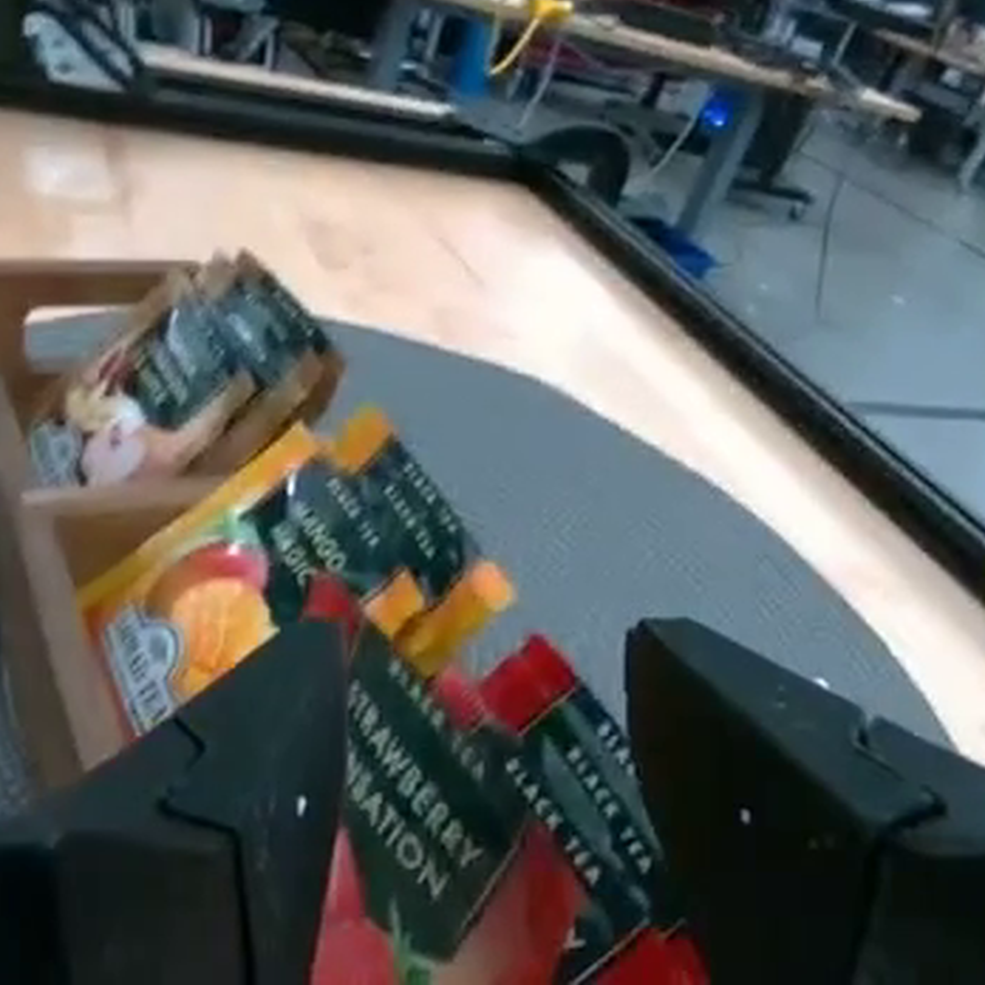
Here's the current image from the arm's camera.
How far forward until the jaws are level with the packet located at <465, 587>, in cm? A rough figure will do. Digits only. 7
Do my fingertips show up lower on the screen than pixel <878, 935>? no
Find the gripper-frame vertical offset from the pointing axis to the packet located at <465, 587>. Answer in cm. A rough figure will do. 3 down
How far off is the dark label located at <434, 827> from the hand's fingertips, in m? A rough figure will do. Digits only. 0.04
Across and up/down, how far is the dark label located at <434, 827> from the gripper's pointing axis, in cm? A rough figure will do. 1 left, 4 down
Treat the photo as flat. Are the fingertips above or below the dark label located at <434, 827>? above
